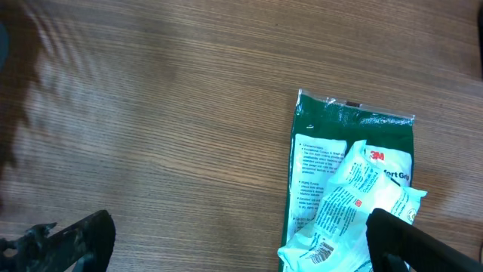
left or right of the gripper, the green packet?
right
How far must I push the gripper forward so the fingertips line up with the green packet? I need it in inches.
6 inches
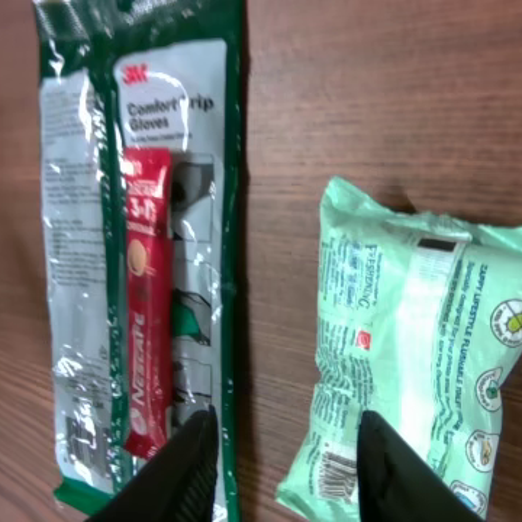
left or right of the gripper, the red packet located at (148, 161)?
left
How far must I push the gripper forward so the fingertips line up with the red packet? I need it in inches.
5 inches
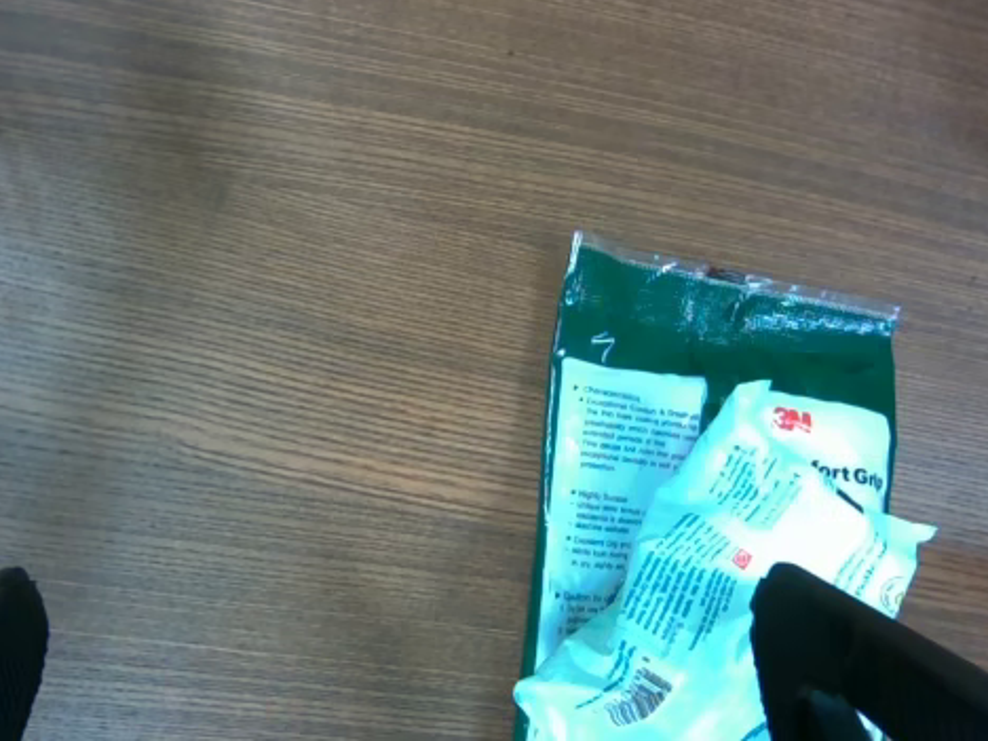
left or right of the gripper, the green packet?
right
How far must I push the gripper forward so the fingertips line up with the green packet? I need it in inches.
6 inches
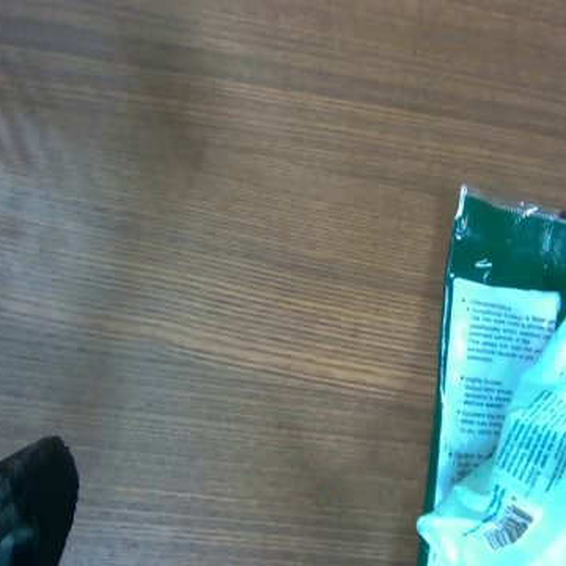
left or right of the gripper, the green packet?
right
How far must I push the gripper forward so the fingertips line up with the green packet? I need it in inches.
6 inches
